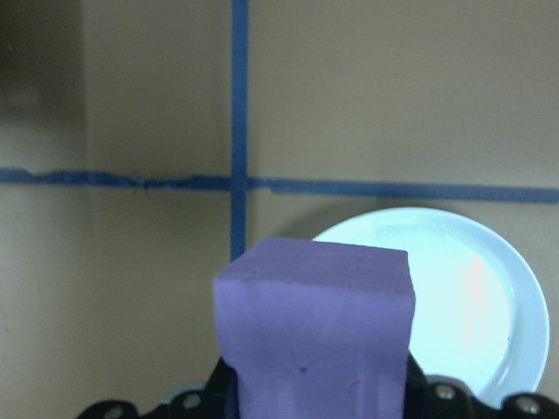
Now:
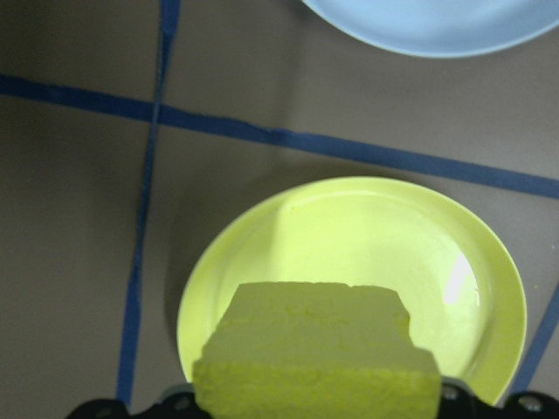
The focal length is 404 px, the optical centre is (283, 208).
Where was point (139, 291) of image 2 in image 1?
out of view
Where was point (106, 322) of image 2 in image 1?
out of view
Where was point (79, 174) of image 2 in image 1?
out of view
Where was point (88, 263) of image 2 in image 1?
out of view
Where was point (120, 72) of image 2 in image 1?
out of view
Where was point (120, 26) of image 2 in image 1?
out of view
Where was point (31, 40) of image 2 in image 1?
out of view
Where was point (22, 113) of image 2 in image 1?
out of view
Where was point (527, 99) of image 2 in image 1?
out of view
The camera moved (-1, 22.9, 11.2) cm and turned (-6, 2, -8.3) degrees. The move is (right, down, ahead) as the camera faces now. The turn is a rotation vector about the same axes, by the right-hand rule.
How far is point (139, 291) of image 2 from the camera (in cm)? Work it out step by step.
Match in image 1: out of view, so can't triangulate
Estimated depth ~ 23.7 cm
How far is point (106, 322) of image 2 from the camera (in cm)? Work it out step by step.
Match in image 1: out of view, so can't triangulate
Estimated depth ~ 24.3 cm
